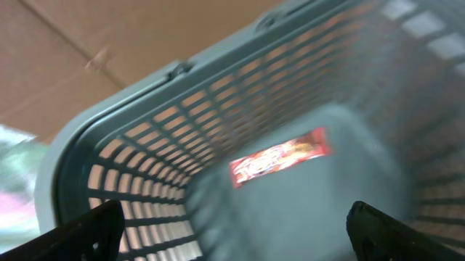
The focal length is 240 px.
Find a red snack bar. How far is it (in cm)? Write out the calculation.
Location: (307, 147)
Opposite edges: (231, 174), (325, 140)
Span in the image = √((325 − 231)² + (174 − 140)²) = 100 px
Real span ≈ 17.9 cm
Depth = focal length × real span / span in the image = 240 × 17.9 / 100 = 43.0 cm
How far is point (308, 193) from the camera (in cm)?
39.6
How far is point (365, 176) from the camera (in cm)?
38.8
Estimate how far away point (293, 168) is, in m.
0.41
